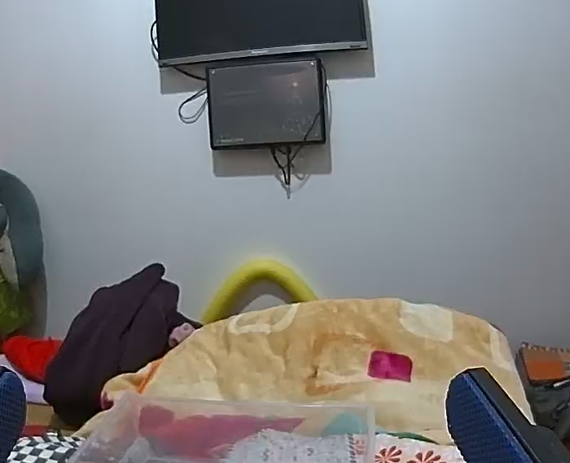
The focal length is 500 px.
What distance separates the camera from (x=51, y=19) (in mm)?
1770

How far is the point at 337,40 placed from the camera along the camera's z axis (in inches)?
63.34

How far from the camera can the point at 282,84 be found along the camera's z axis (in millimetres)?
1647

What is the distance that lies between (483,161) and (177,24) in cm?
118.3

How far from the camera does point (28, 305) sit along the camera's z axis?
74.37 inches

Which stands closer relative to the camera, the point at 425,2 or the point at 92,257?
the point at 425,2

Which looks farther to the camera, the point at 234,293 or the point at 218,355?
the point at 234,293

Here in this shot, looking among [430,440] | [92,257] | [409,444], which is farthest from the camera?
[92,257]

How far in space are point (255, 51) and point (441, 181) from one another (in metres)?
0.79

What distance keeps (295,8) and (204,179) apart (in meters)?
0.69

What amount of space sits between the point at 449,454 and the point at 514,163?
4.630ft

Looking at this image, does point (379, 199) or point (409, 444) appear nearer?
point (409, 444)

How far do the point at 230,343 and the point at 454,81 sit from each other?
47.69 inches

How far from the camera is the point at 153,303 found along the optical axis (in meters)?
1.18

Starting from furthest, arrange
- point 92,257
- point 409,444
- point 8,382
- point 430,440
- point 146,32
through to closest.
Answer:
point 92,257, point 146,32, point 430,440, point 409,444, point 8,382

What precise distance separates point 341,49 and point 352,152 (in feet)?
1.18

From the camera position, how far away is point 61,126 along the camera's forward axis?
1.83 meters

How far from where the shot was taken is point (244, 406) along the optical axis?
47.8cm

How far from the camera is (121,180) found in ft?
6.05

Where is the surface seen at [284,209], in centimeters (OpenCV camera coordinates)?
(-0.1, -7.8, 179.8)

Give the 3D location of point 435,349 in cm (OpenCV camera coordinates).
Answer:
(30.3, 23.3, 95.8)

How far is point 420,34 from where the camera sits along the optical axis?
64.45 inches

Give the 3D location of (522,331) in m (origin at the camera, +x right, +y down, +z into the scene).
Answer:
(0.928, 0.381, 1.779)
